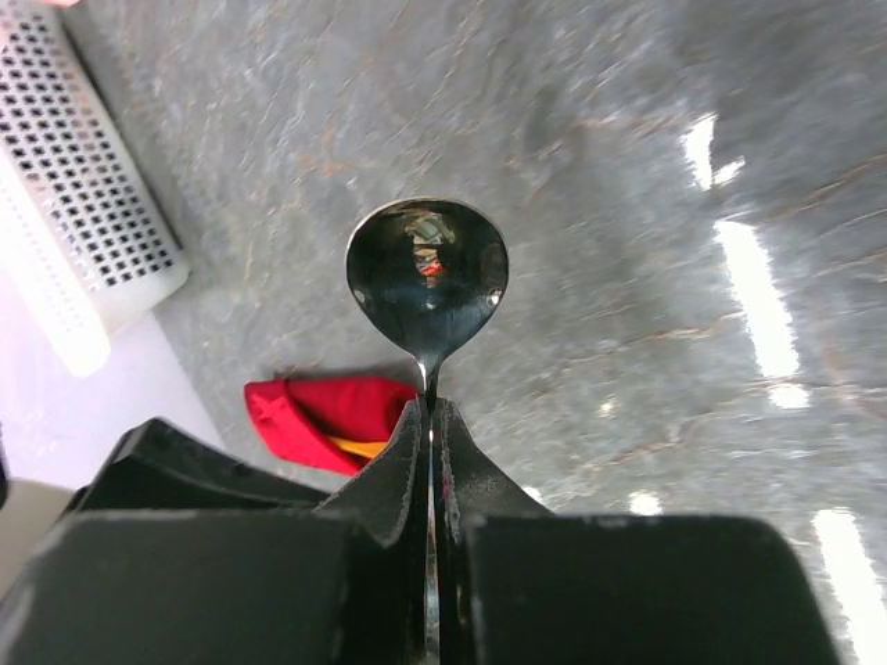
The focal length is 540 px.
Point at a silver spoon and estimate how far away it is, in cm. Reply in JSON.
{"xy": [426, 263], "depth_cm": 12.2}
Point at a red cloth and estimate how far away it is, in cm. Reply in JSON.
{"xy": [294, 414], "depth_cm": 43.5}
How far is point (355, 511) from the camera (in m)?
0.076
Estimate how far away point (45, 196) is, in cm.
43.1
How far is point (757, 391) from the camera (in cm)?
19.9
